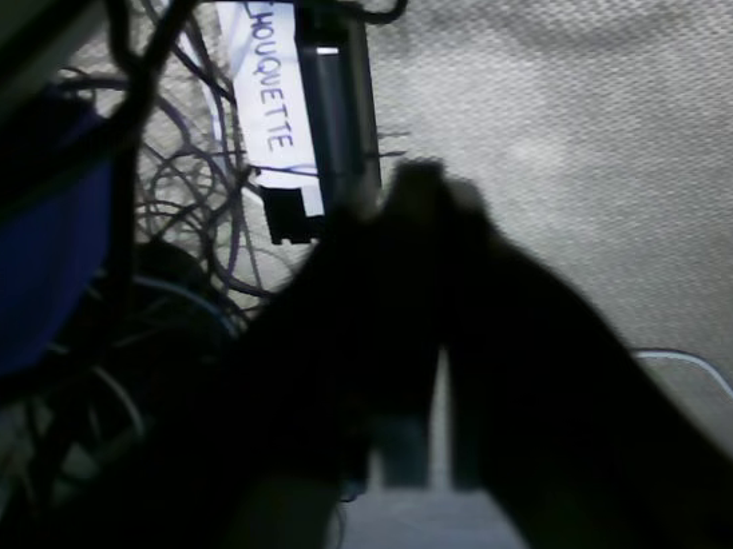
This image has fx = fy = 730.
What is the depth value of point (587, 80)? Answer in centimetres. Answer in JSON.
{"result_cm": 57.5}

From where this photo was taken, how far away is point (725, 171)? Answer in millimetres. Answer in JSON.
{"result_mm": 611}

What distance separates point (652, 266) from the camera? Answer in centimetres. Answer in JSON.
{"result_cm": 67.6}

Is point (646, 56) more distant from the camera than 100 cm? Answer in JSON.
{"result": false}

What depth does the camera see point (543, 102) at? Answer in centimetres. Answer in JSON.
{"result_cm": 58.9}

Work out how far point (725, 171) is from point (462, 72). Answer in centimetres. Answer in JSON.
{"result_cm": 24.5}

